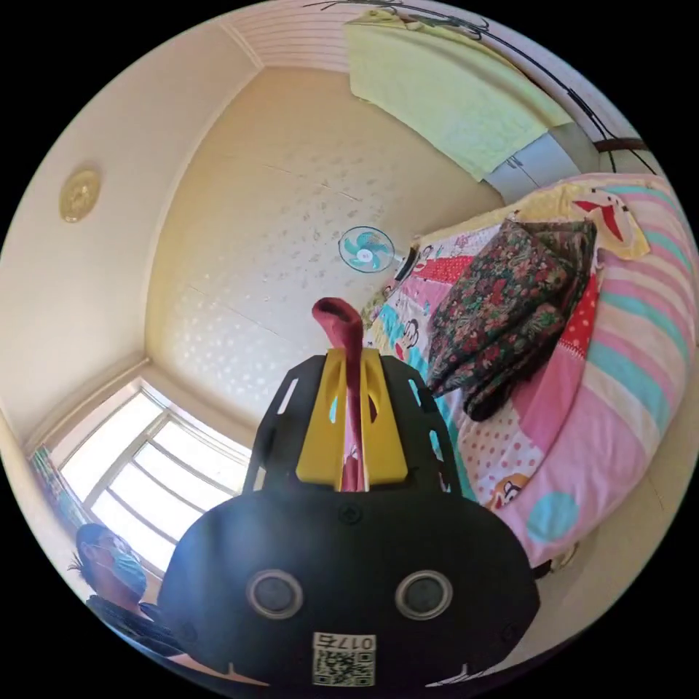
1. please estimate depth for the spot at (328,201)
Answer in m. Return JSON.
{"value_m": 1.478}
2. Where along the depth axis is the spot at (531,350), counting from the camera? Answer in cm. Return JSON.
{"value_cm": 22.5}
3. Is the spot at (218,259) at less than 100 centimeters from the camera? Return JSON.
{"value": false}
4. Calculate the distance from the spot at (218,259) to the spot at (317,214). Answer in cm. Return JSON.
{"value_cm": 113.9}
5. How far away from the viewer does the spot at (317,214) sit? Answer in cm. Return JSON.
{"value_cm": 154.1}
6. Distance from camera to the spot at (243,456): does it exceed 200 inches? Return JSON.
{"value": false}
